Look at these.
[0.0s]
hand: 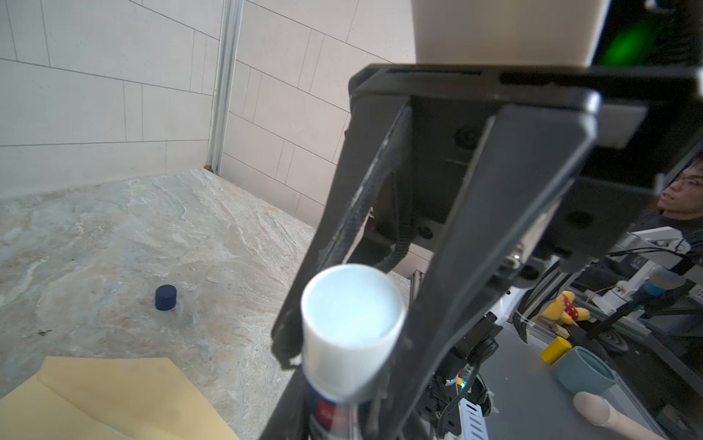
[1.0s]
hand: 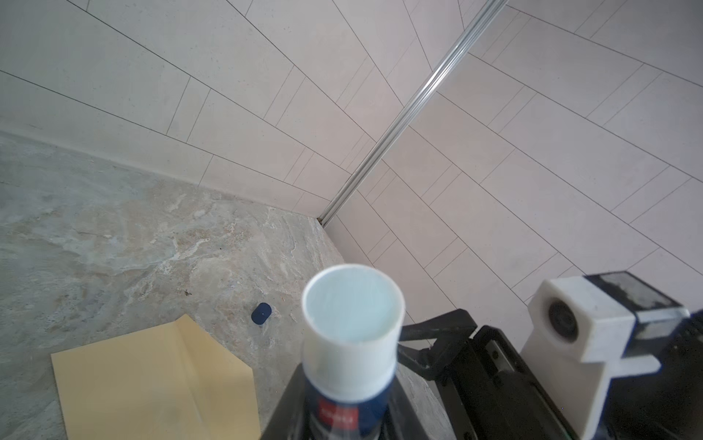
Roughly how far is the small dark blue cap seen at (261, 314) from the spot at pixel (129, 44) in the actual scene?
roughly 447 mm
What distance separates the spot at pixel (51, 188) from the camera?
roughly 342 mm
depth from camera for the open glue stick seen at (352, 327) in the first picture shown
roughly 59 mm
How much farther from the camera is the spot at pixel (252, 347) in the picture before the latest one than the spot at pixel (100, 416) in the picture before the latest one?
roughly 117 mm
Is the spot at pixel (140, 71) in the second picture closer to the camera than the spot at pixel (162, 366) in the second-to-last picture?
no
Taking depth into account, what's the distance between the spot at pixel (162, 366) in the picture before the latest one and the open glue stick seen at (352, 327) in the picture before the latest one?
roughly 305 mm
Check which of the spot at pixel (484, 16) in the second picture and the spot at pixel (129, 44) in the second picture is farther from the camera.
the spot at pixel (484, 16) in the second picture
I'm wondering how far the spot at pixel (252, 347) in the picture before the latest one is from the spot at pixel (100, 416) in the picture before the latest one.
roughly 162 mm
